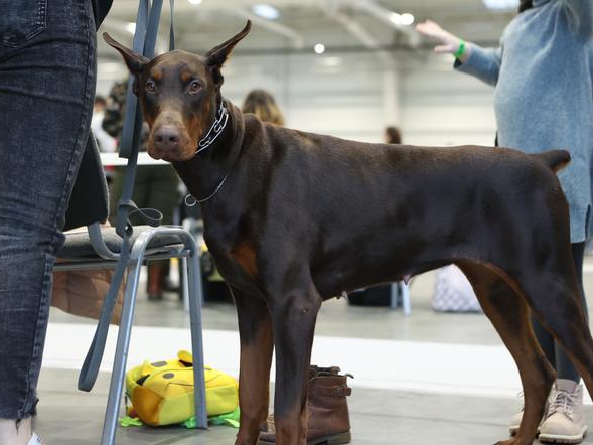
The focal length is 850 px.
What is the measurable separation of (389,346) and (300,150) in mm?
2554

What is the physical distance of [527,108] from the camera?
2.82 metres

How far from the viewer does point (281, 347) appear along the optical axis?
6.65ft

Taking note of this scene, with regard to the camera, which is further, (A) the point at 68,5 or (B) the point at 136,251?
(B) the point at 136,251

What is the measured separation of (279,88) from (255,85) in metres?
0.52

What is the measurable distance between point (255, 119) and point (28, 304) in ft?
2.55

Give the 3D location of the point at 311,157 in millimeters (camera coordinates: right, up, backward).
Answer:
(39, 168, -2195)

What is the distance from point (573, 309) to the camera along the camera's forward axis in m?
2.26

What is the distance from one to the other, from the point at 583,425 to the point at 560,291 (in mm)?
686

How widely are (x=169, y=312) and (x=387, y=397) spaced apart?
332 centimetres

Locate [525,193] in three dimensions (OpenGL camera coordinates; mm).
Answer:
(614, 77, -2286)

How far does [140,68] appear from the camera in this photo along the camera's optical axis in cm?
201

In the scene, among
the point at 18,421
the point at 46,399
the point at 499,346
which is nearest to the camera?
the point at 18,421

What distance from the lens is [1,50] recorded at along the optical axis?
169 centimetres

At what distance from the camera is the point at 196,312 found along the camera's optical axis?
2.80 metres

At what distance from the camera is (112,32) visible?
17384 millimetres

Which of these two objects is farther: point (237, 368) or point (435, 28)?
point (237, 368)

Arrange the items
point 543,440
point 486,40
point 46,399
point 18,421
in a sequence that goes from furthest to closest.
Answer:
point 486,40 → point 46,399 → point 543,440 → point 18,421

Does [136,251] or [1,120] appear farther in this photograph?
[136,251]

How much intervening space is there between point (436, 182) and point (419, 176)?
48mm

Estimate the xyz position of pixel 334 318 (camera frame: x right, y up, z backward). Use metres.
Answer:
(0.27, -0.67, -5.96)

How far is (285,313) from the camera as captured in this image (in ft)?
6.61

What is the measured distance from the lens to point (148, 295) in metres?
7.49
